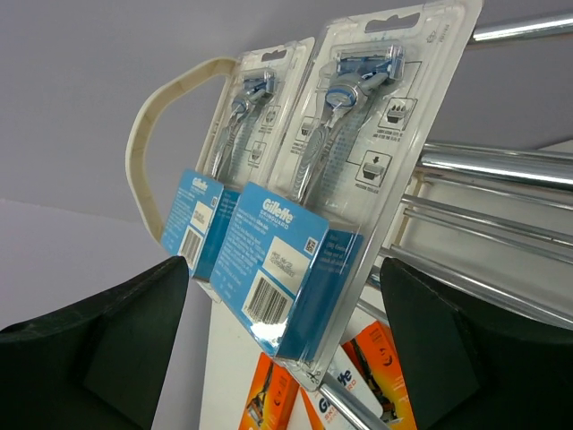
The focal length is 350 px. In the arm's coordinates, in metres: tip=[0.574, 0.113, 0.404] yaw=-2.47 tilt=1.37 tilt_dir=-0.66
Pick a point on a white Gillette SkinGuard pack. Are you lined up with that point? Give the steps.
White Gillette SkinGuard pack: pixel (303, 241)
Where the gripper would land, going straight down: (312, 265)
Gap right in the image ≈ -0.004 m
Gap up in the image ≈ 0.012 m
Image right, in the arm's axes = (cos(yaw), sin(yaw)) = (cos(-2.47), sin(-2.47)) = (-0.783, -0.622)
Image up, in the arm's axes = (-sin(yaw), cos(yaw)) = (0.622, -0.783)
Move = gap right × image right + gap up × image up = -0.004 × (-0.783, -0.622) + 0.012 × (0.622, -0.783) = (0.011, -0.007) m
Goal = tip + move = (0.574, 0.113) + (0.011, -0.007) = (0.585, 0.106) m
Length of the move = √(0.011² + (-0.007)²) = 0.013 m
Lined up (within 0.02 m)? 0.013 < 0.02, so yes
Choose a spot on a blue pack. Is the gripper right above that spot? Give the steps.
Blue pack: pixel (283, 264)
Where the gripper would land, going straight down: (312, 265)
Gap right in the image ≈ -0.019 m
Gap up in the image ≈ 0.004 m
Image right, in the arm's axes = (cos(yaw), sin(yaw)) = (cos(-2.47), sin(-2.47)) = (-0.783, -0.622)
Image up, in the arm's axes = (-sin(yaw), cos(yaw)) = (0.622, -0.783)
Move = gap right × image right + gap up × image up = -0.019 × (-0.783, -0.622) + 0.004 × (0.622, -0.783) = (0.017, 0.009) m
Goal = tip + move = (0.574, 0.113) + (0.017, 0.009) = (0.591, 0.122) m
Length of the move = √(0.017² + 0.009²) = 0.019 m
Lined up (within 0.02 m)? 0.019 < 0.02, so yes
